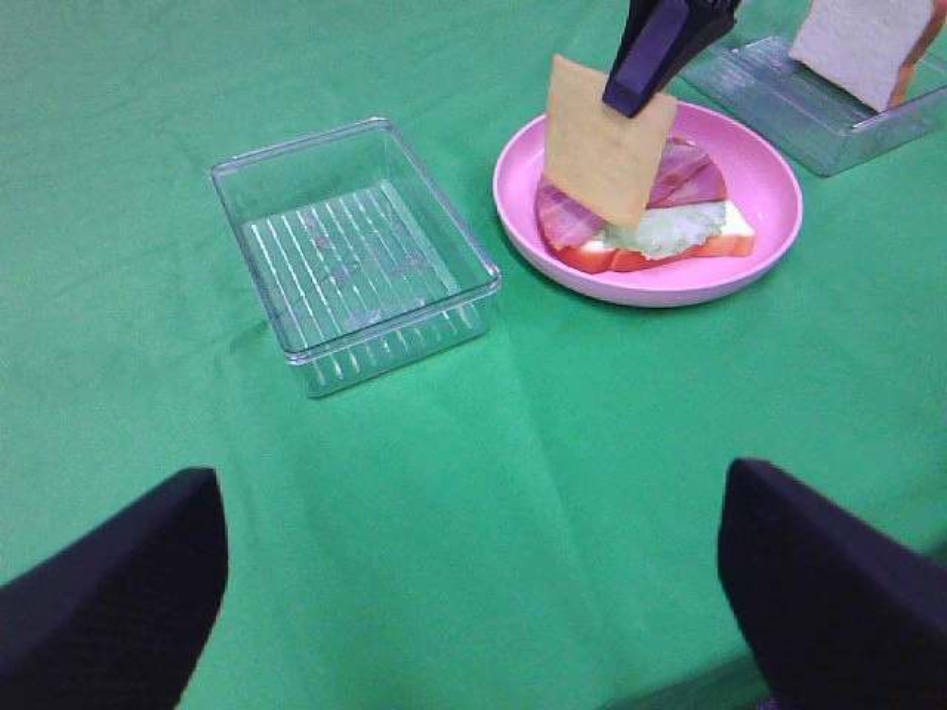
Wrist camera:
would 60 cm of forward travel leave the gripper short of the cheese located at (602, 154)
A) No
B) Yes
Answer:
A
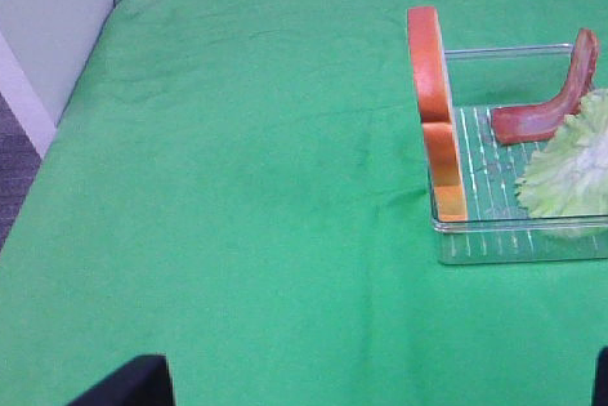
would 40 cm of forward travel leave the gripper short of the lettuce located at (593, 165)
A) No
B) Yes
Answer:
A
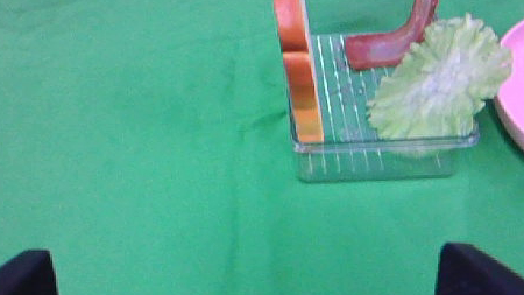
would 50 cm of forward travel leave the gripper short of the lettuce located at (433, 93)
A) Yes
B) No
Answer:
B
